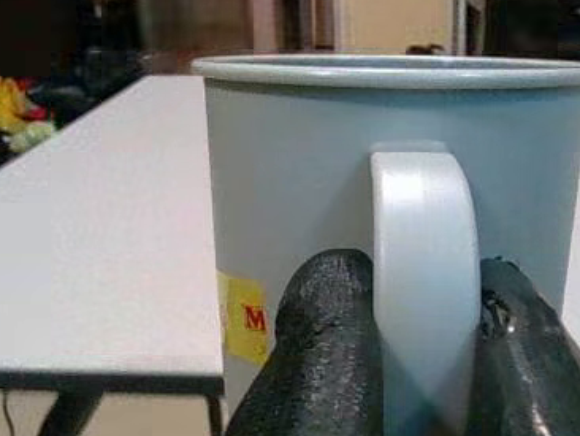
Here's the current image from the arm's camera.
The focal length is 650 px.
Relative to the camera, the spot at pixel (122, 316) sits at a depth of 36.6 cm.
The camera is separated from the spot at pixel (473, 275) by 7.5 cm.
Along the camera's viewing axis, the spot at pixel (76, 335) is 35.1 cm out.
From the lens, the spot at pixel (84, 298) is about 38.6 cm away.
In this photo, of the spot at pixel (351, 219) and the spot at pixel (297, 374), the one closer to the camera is the spot at pixel (297, 374).
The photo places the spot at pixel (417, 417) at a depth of 7.5 cm.
